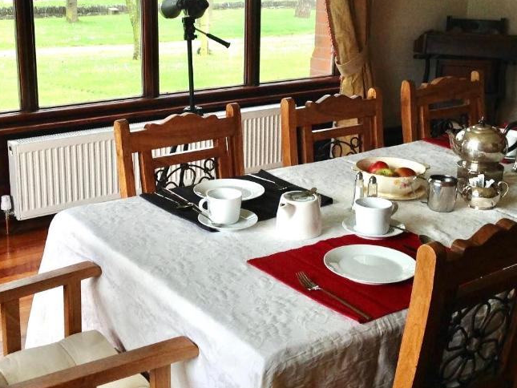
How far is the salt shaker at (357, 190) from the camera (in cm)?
207.4
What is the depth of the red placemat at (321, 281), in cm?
159.8
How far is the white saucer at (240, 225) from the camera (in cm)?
190.7
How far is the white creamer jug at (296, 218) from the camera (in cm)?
183.5
